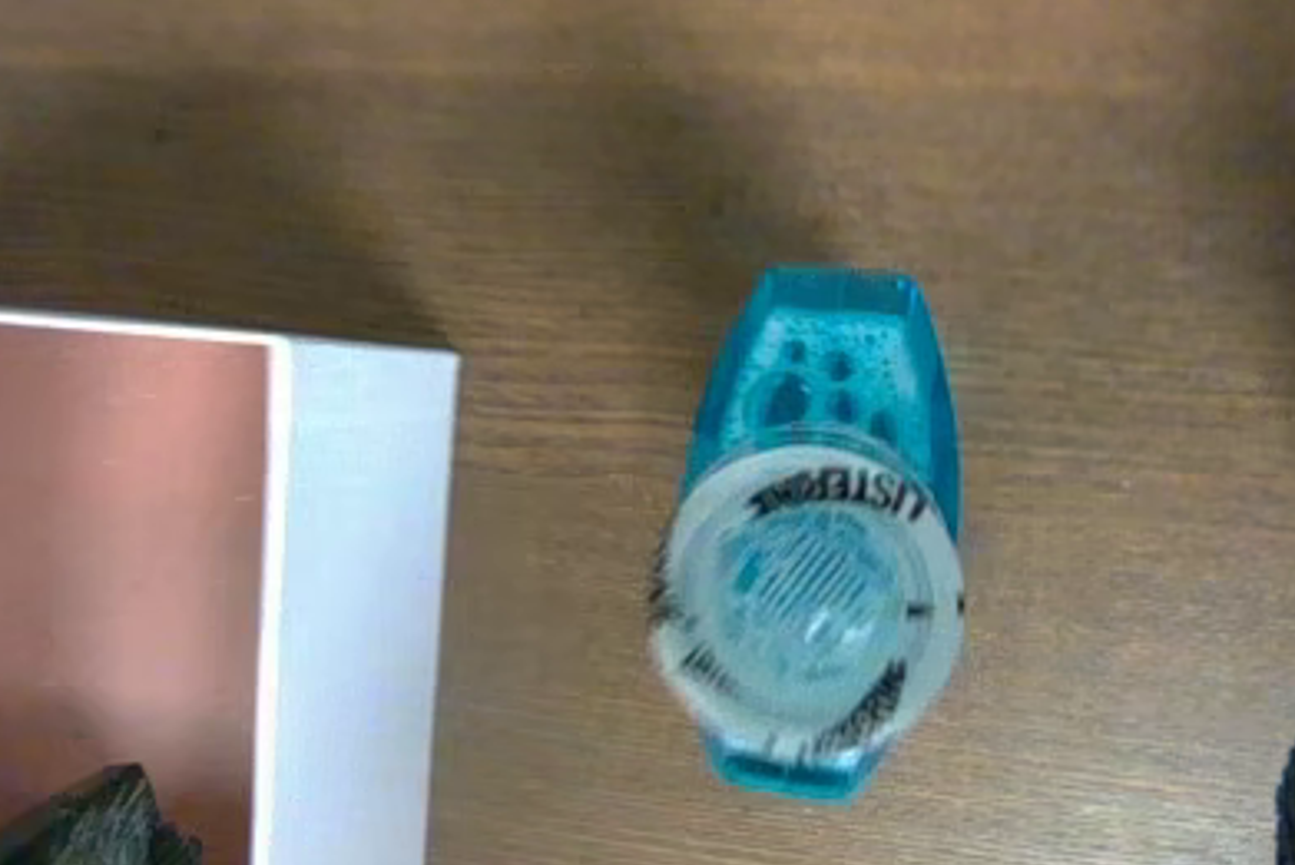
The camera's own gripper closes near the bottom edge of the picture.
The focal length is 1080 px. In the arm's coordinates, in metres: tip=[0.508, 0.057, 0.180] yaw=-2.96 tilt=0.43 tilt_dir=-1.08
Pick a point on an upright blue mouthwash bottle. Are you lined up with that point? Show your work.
Upright blue mouthwash bottle: pixel (809, 568)
Spot straight below the gripper: (779, 555)
Offset right in the picture ≈ 0.011 m
Offset up in the picture ≈ 0.021 m
Picture right, in the arm's axes = (cos(yaw), sin(yaw)) = (cos(-2.96), sin(-2.96)) = (-0.984, -0.181)
Picture up, in the arm's axes = (-sin(yaw), cos(yaw)) = (0.181, -0.984)
Move = offset right · picture right + offset up · picture up = 0.011 · (-0.984, -0.181) + 0.021 · (0.181, -0.984) = (-0.007, -0.023) m
Goal = tip + move = (0.508, 0.057) + (-0.007, -0.023) = (0.501, 0.034) m
Length of the move = √((-0.007)² + (-0.023)²) = 0.024 m
Lined up (within 0.02 m)? 0.024 ≥ 0.02, so no
